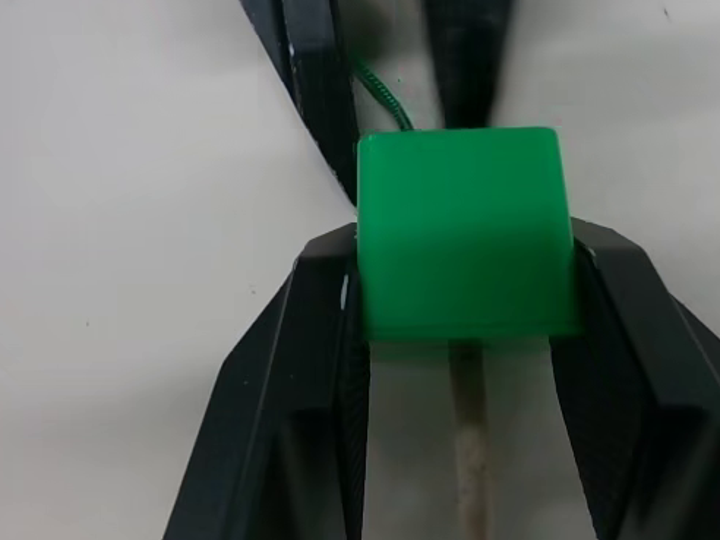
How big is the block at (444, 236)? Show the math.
True size ≈ 2.8 cm
Opposite edges: (357, 242), (570, 228)
Apparent size = sqrt((570 - 357)^2 + (242 - 228)^2) = 213 px
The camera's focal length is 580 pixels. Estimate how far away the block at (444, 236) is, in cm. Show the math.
Distance from the camera = focal length * true size / apparent size = 580 * 2.8 / 213 = 7.6 cm
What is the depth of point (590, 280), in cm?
7.1
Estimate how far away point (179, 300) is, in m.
0.102
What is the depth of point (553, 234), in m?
0.074
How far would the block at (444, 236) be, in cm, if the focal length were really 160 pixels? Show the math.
Distance from the camera = focal length * true size / apparent size = 160 * 2.8 / 213 = 2.1 cm
